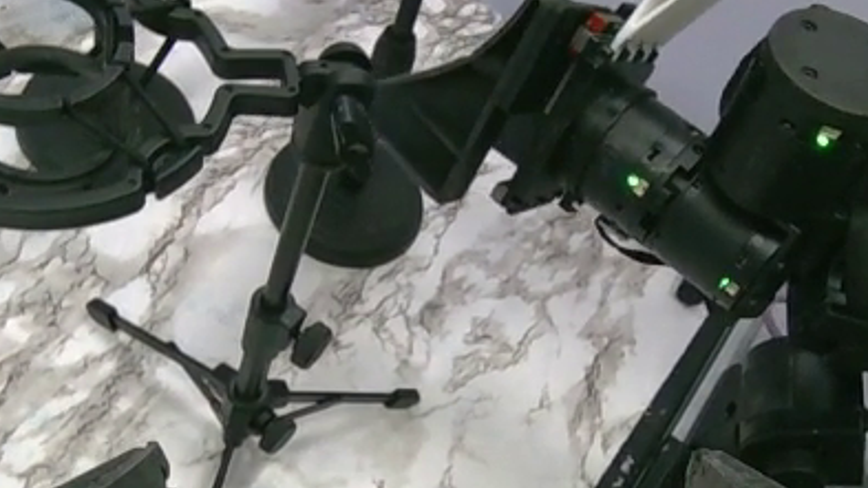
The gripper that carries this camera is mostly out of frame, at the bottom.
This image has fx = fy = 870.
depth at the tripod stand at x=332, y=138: 25.5cm
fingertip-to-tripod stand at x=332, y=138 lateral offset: 3.2cm left
